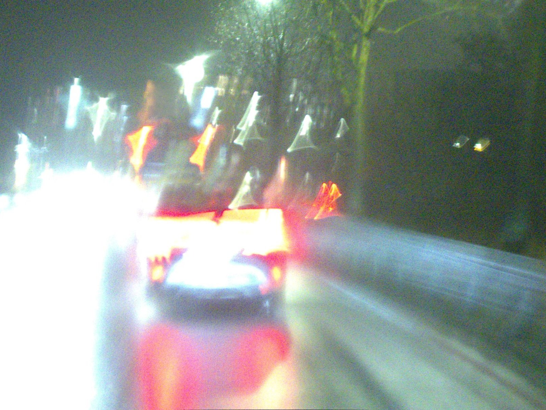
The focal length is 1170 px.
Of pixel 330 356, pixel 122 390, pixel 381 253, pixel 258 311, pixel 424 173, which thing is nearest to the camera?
pixel 122 390

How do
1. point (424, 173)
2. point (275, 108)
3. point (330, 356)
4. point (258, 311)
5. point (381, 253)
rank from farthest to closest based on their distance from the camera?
point (424, 173) > point (275, 108) > point (381, 253) > point (258, 311) > point (330, 356)

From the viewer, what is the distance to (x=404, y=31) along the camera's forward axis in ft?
85.8

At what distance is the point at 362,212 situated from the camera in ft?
86.7

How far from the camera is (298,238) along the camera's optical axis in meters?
13.3

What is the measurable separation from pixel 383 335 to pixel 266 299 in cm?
196

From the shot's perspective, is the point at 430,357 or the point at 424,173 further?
the point at 424,173

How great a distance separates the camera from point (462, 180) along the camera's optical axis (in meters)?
41.5

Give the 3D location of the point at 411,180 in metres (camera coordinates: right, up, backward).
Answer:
(5.29, 0.92, -44.63)

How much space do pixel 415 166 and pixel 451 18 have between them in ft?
62.6

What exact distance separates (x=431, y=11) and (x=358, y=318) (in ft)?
45.0

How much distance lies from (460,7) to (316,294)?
13939 millimetres

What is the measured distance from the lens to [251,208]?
1327 centimetres

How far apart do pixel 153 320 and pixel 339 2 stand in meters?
15.7

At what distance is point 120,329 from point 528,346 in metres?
4.54

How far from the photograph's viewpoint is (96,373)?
9399 mm

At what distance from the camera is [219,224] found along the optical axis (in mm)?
13210

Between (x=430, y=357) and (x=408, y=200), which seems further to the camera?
(x=408, y=200)

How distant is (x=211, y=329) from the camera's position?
13.1 meters

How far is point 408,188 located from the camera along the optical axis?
45.1 meters

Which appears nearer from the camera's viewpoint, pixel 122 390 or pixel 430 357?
pixel 122 390

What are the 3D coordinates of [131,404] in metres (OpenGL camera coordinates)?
(-0.98, -1.36, -8.07)

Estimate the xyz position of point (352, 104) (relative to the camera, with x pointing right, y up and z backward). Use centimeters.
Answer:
(180, 226, -2653)
